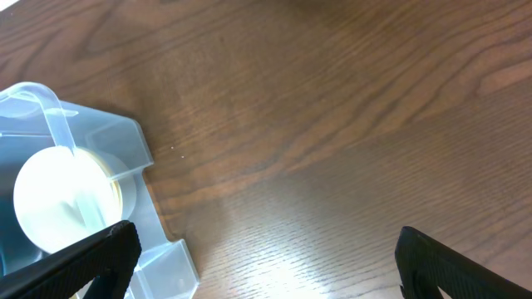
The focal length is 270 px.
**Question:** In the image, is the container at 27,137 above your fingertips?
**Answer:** yes

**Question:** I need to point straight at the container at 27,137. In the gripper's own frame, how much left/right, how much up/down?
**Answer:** left: 320 millimetres and down: 65 millimetres

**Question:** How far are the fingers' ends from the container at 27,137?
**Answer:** 417 millimetres

